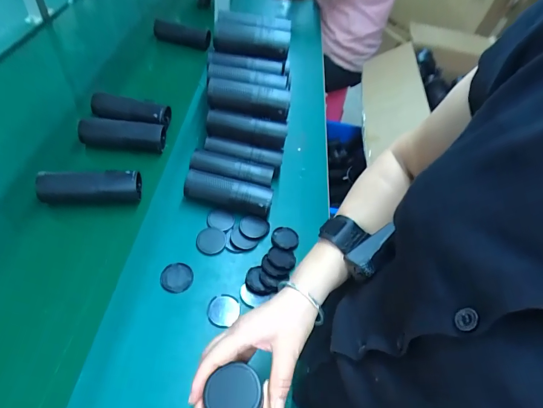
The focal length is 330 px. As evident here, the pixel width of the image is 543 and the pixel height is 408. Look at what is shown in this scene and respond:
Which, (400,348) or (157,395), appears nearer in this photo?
(400,348)

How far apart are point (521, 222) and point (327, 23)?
50.13 inches

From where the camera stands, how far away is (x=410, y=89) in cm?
132.9

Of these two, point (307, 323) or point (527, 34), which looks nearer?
point (527, 34)

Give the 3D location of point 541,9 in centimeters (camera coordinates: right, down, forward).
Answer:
(17.5, -12.6, 21.3)

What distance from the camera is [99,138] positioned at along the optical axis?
681 millimetres

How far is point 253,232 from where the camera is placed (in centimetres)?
59.6

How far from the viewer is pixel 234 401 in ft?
0.972

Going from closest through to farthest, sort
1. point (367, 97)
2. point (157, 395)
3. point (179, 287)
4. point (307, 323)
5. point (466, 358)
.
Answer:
point (466, 358) → point (307, 323) → point (157, 395) → point (179, 287) → point (367, 97)

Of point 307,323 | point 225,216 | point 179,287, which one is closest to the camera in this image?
point 307,323

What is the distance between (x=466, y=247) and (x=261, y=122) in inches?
20.54

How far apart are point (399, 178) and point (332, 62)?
1.248m

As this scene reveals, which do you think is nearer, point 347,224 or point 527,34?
point 527,34

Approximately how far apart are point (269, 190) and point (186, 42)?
687 mm

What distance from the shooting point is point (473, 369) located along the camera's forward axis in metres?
0.158

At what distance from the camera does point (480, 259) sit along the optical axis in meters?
0.176

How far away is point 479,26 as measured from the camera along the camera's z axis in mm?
2073

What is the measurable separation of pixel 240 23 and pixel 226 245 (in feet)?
1.606

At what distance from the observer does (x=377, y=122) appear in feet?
4.330

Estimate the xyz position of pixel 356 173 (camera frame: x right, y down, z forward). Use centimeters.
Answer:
(39.1, -14.2, 151.5)

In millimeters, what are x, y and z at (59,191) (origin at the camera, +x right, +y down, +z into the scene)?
(-369, -21, 573)

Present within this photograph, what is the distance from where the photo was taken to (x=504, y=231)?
173 mm

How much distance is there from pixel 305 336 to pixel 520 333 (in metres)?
0.204
